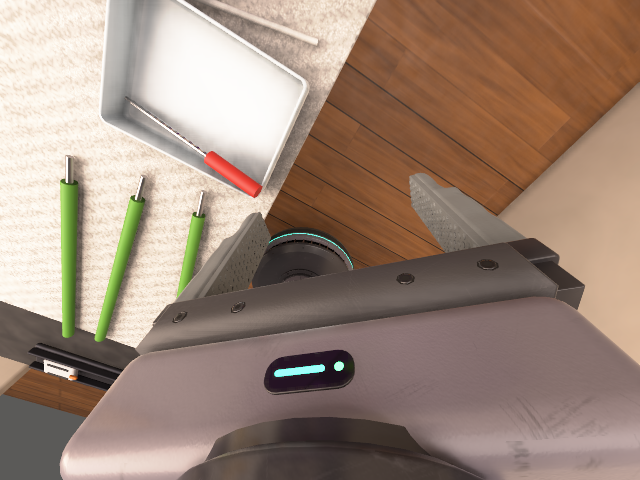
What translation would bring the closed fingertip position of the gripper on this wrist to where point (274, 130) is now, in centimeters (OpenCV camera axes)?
(-6.1, -9.7, 8.5)

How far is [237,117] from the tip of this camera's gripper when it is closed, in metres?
0.168

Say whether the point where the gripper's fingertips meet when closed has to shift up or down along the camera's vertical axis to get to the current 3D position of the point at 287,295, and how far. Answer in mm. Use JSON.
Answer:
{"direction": "down", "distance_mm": 40}

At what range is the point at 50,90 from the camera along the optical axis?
0.263 m

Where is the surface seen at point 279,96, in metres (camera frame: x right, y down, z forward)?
(-0.042, -0.148, 0.253)

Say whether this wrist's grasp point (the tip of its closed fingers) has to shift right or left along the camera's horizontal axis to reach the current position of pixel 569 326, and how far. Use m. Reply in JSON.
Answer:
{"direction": "right", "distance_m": 0.034}

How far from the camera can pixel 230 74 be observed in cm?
24.5

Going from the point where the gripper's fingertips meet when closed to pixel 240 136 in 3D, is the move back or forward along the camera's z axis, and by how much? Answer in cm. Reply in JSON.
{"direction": "forward", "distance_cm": 9.0}

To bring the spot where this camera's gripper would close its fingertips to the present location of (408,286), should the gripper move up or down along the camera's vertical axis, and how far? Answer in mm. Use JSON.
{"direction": "down", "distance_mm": 35}

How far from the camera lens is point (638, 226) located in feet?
2.133

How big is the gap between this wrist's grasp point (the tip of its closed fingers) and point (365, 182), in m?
0.892

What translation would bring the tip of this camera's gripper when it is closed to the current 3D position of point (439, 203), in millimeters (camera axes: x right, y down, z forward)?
(49, 5, -61)

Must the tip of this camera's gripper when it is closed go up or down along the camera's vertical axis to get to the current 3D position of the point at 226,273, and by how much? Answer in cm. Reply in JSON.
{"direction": "down", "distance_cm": 4.1}

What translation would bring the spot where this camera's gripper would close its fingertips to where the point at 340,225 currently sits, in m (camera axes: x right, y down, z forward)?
(0.084, -0.044, 0.952)

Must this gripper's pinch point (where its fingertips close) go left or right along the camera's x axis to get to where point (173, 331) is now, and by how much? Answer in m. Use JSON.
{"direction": "left", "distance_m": 0.055}

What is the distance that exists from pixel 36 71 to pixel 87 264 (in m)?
0.257

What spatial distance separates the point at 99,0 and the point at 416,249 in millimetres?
1195

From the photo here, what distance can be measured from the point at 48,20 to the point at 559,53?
1.235m

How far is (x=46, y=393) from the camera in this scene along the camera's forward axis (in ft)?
6.736

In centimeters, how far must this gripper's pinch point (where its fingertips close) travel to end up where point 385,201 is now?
93.6
